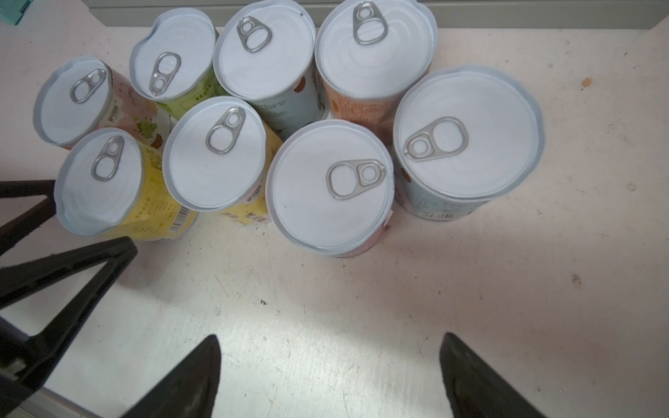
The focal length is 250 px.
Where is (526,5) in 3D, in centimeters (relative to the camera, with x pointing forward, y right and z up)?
(18.9, 14.3, 14.3)

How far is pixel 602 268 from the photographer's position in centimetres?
16.6

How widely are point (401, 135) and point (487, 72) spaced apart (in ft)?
0.186

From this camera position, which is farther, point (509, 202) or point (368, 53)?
point (509, 202)

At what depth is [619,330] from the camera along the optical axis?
0.158m

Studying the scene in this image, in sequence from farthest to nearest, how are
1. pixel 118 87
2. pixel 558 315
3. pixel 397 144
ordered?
pixel 118 87 → pixel 558 315 → pixel 397 144

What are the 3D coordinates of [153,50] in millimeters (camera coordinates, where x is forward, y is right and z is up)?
(187, -142, 117)

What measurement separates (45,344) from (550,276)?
0.302 m

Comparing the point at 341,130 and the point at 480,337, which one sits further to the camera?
the point at 480,337

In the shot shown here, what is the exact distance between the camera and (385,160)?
13.9 cm

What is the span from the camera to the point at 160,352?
20.2 centimetres

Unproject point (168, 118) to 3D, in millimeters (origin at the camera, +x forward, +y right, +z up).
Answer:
(242, -167, 85)

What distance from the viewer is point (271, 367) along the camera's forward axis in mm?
186

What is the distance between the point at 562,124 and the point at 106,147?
0.334 metres

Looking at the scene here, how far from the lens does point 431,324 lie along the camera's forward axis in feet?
0.573

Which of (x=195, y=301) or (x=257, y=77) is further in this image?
(x=195, y=301)

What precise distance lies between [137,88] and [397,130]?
0.193 metres

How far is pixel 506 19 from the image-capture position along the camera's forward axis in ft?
0.658

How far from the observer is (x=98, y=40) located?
289mm

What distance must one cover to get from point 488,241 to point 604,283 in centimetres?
6.9

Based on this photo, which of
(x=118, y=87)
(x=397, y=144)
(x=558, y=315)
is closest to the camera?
(x=397, y=144)

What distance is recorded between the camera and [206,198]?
154mm

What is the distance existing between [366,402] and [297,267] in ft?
0.326
